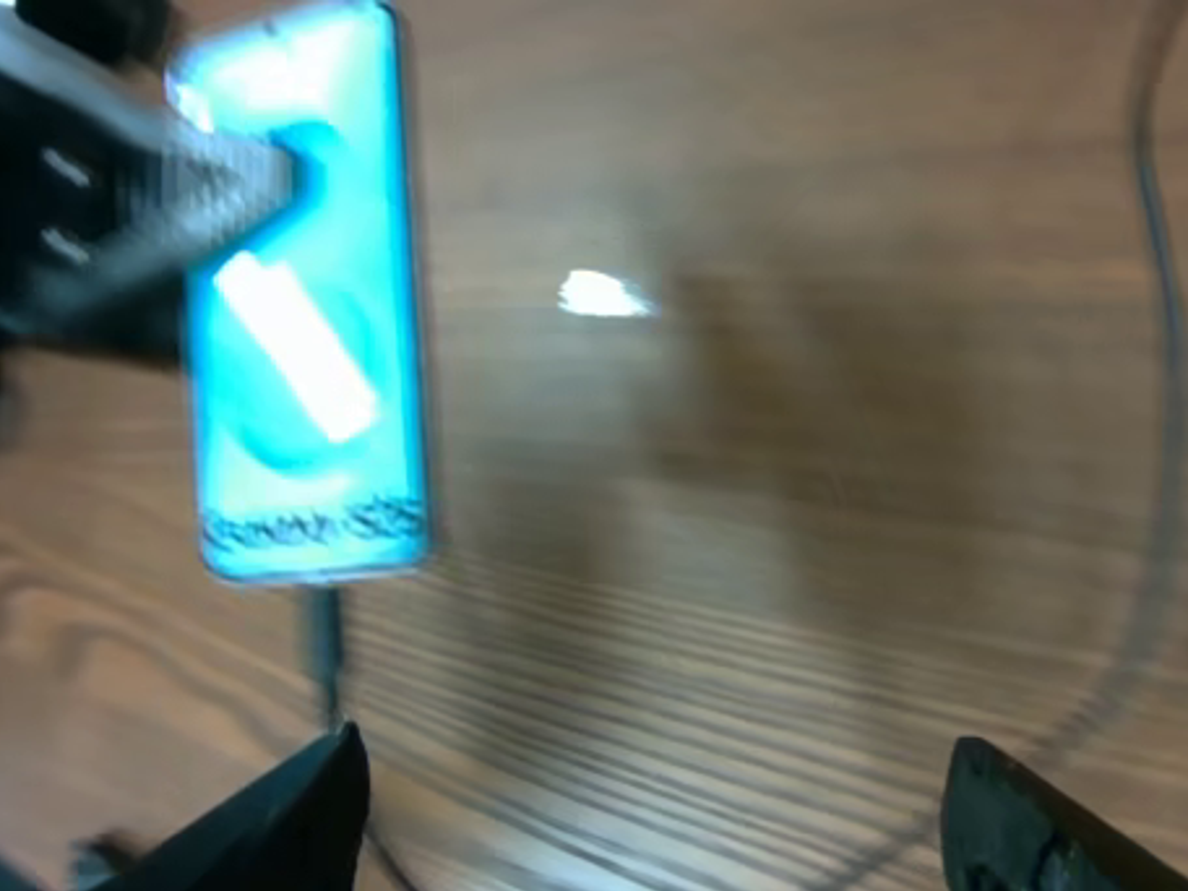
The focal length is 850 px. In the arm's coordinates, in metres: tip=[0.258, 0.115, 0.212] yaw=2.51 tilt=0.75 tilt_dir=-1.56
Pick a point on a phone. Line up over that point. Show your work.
Phone: pixel (300, 300)
Spot straight below the gripper: (979, 657)
Offset right in the picture ≈ -0.129 m
Offset up in the picture ≈ 0.094 m
Picture right, in the arm's axes = (cos(yaw), sin(yaw)) = (cos(2.51), sin(2.51)) = (-0.807, 0.590)
Picture up, in the arm's axes = (-sin(yaw), cos(yaw)) = (-0.590, -0.807)
Move = offset right × picture right + offset up × picture up = -0.129 × (-0.807, 0.590) + 0.094 × (-0.590, -0.807) = (0.049, -0.152) m
Goal = tip + move = (0.258, 0.115) + (0.049, -0.152) = (0.307, -0.037) m
Length of the move = √(0.049² + (-0.152)²) = 0.160 m
Lined up before the move (within 0.02 m)? 0.160 ≥ 0.02, so no
